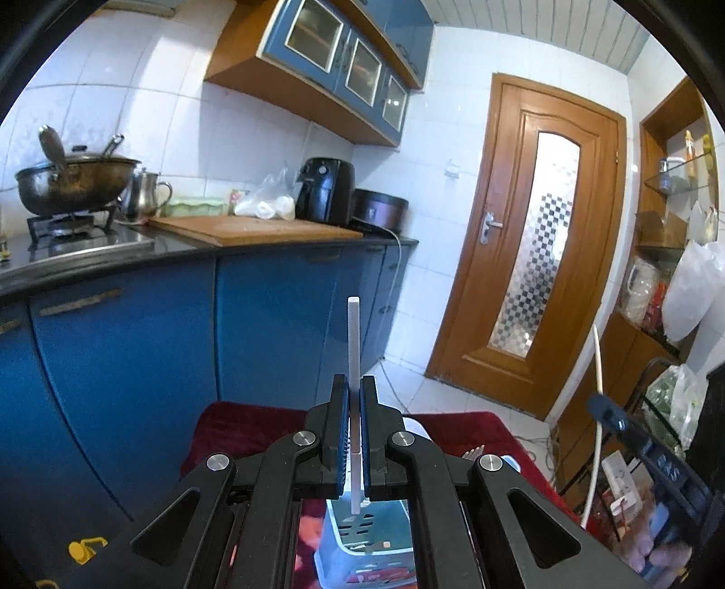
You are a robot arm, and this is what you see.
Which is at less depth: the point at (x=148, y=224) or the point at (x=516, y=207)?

point at (x=148, y=224)

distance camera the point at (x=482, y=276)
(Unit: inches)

56.1

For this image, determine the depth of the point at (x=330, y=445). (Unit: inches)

2.9

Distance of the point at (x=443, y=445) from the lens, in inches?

16.7

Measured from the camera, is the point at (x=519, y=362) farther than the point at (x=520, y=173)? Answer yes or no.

Yes

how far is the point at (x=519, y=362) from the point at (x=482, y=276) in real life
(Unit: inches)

21.9

